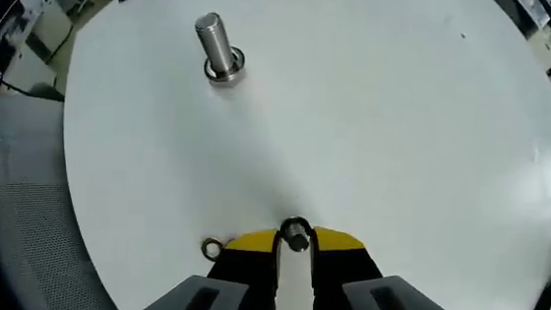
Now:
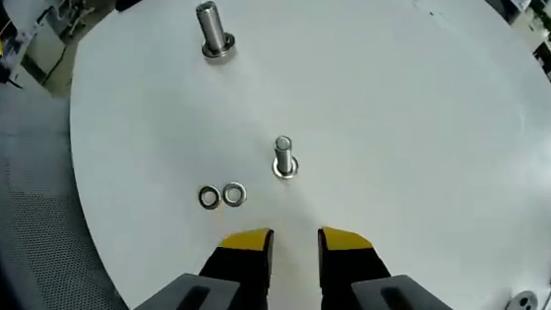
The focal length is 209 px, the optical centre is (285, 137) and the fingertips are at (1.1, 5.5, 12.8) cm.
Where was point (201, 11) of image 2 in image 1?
[202, 28]
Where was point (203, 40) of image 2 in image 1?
[205, 59]
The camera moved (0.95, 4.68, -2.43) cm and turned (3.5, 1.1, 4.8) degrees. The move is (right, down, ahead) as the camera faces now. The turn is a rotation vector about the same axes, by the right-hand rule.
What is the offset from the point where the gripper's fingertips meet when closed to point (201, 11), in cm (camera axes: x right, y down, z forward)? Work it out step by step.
Same point in image 1: (202, 28)
Lens distortion: too large to triangulate
Estimated depth ≈ 14.2 cm
Right of the camera ≈ -7.1 cm
Down from the camera ≈ -10.6 cm
Offset = (right, down, depth) - fingertips = (-7.1, -10.6, 14.2) - (1.1, 5.5, 12.8) = (-8.2, -16.1, 1.4) cm
Between the fingers? no
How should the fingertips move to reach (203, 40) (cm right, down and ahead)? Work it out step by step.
Same point in image 1: (205, 59)
Lens distortion: too large to triangulate
Estimated depth ≈ 21.4 cm
Right of the camera ≈ -9.8 cm
Down from the camera ≈ -11.4 cm
Offset = (right, down, depth) - fingertips = (-9.8, -11.4, 21.4) - (1.1, 5.5, 12.8) = (-10.9, -16.9, 8.6) cm
Between the fingers? no
